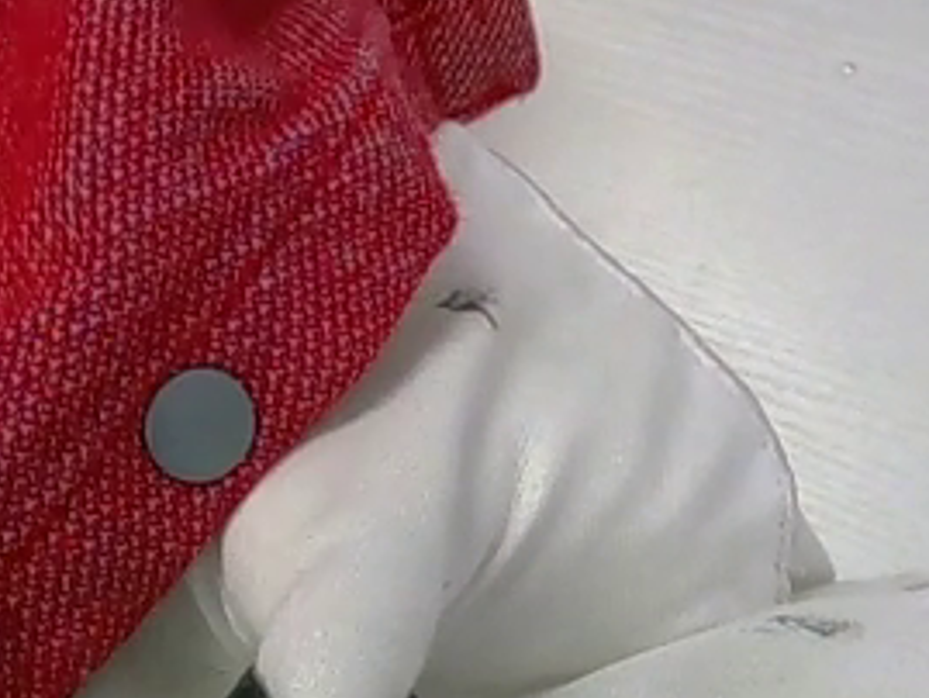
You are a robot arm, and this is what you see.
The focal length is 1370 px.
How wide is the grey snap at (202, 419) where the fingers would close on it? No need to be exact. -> Roughly 1 centimeter.
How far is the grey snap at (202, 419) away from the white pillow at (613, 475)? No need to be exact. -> Around 5 centimeters, point to point.
